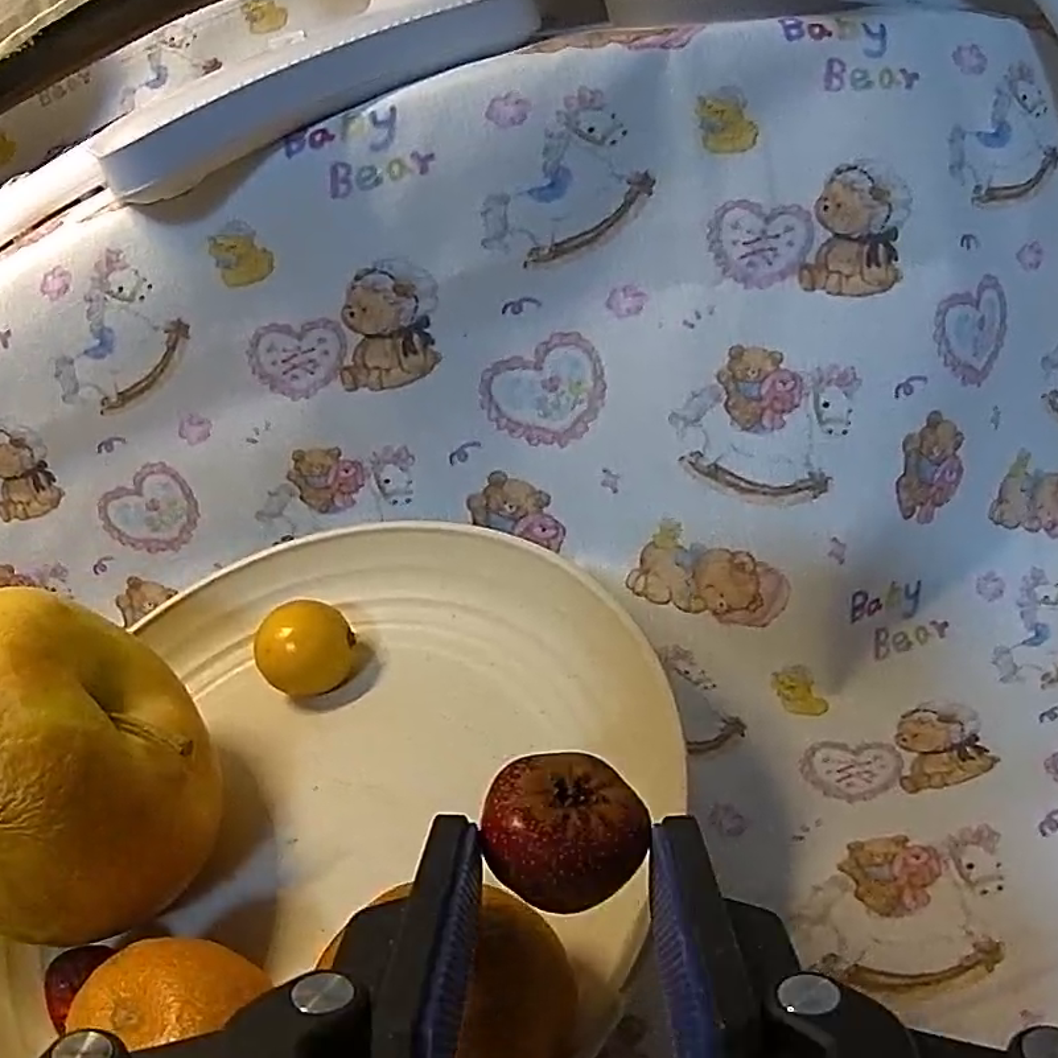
With two side-by-side cameras at this spot, which would have the smaller pixel offset between views: the small yellow fruit seen at x=304, y=649 or the small dark red fruit seen at x=562, y=827?
the small yellow fruit
Suppose a cable pulls the small dark red fruit seen at x=562, y=827 and the small yellow fruit seen at x=304, y=649 toward the lens at the same speed. Does the small dark red fruit seen at x=562, y=827 arrive first?
yes
From the camera's view, which side of the big yellow fruit seen at x=48, y=762 faces away from the small yellow fruit seen at x=304, y=649, right or left, so a sideways reach there won't hit the small yellow fruit seen at x=304, y=649?
left
Viewing this photo on a small screen that starts at the top and scrolls down, which of the small dark red fruit seen at x=562, y=827 or the small yellow fruit seen at x=304, y=649 comes into view last?
the small dark red fruit
Would a gripper moving from the big yellow fruit seen at x=48, y=762 to the small dark red fruit seen at x=562, y=827 need to go rightward in the frame?
yes
With image x growing to the right, if the target is the small yellow fruit seen at x=304, y=649 and the gripper is at the small dark red fruit seen at x=562, y=827, is the error (target x minus gripper x) positive or negative?
negative
